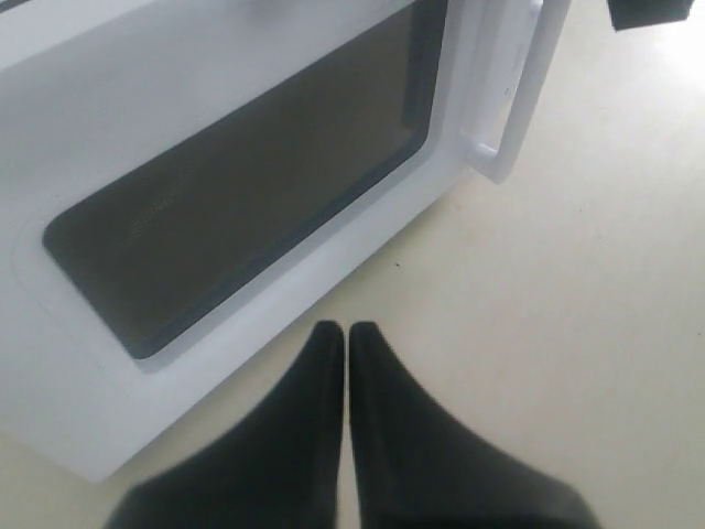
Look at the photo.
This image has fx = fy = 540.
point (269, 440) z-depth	69 mm
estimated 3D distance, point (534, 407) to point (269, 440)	323 mm
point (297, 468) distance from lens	61 mm
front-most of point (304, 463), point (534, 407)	point (304, 463)
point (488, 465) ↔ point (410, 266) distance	361 mm
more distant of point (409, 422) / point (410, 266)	point (410, 266)
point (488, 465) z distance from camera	62 mm
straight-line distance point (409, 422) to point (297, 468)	19 mm
